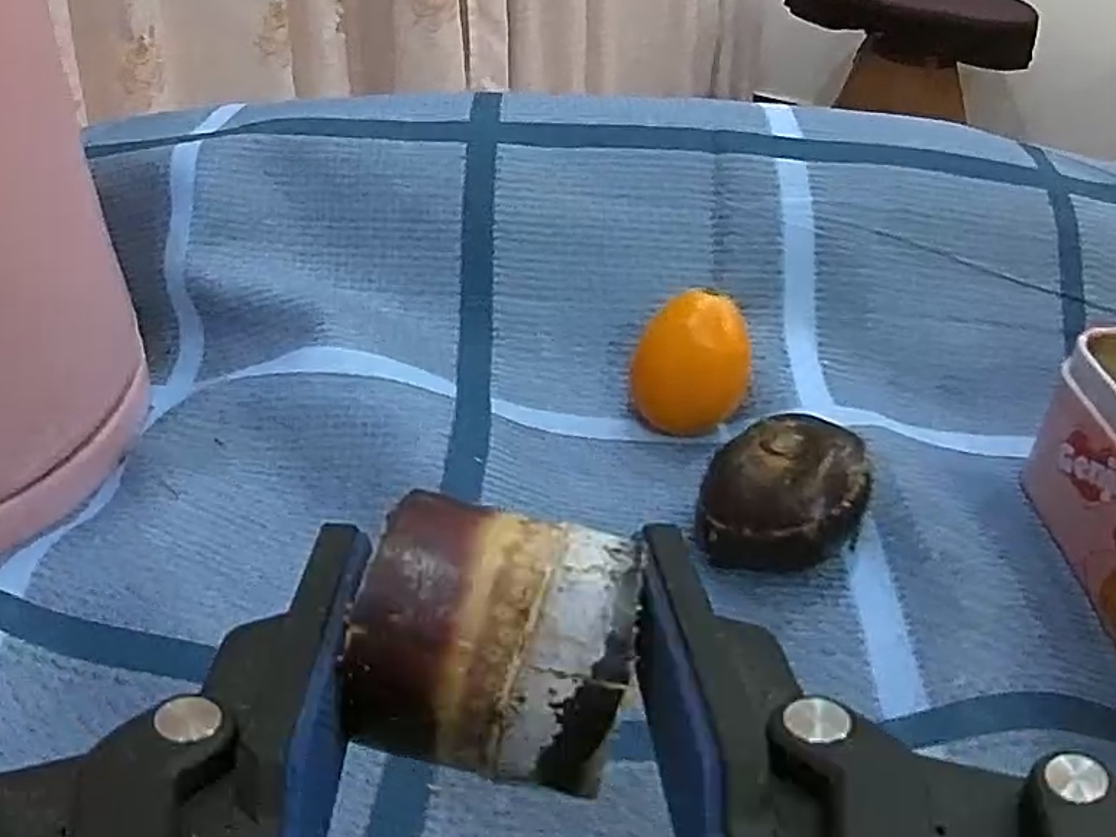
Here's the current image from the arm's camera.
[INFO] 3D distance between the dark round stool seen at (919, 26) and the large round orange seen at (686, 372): 183.2 cm.
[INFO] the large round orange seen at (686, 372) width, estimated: 3.4 cm.
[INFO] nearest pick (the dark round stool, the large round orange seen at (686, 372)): The large round orange.
